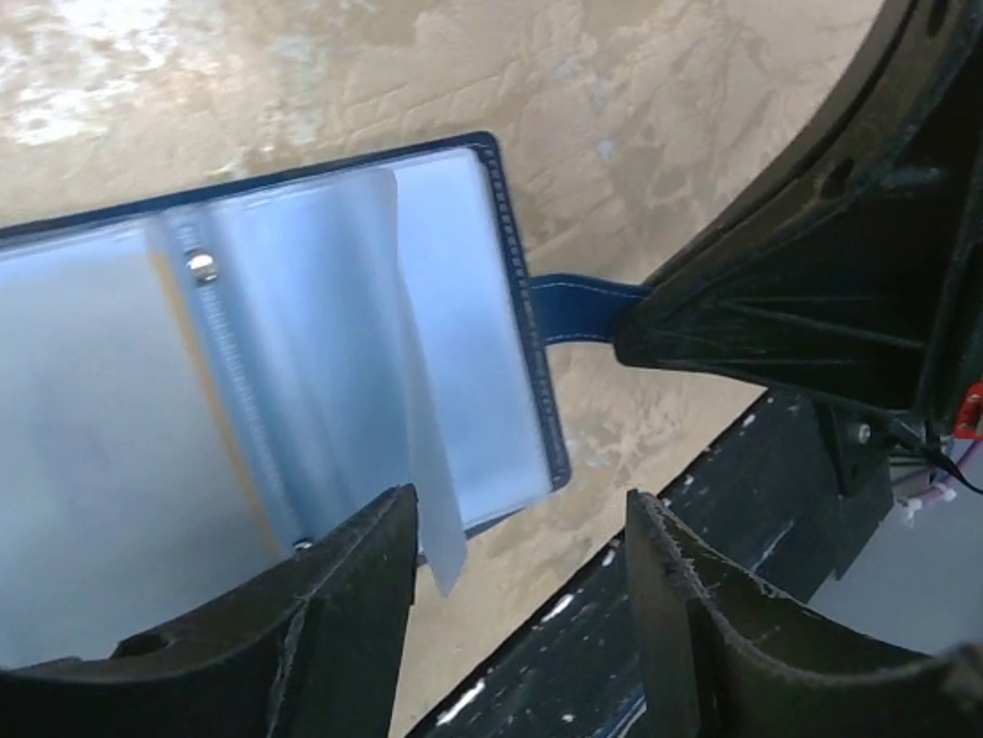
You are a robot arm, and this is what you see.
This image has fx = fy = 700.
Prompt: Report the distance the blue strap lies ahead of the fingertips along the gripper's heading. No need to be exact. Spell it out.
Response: Three inches

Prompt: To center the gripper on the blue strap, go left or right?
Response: Right

